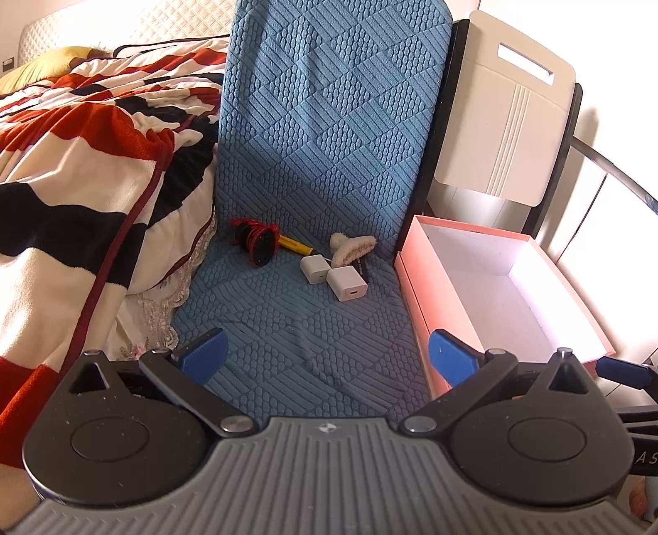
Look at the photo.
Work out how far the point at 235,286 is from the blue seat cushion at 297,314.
Approx. 11.1 cm
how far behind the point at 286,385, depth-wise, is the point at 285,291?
Approx. 13.2 cm
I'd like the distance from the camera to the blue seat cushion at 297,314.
Approx. 46.4 cm
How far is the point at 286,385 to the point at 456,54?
Approx. 56.0 cm
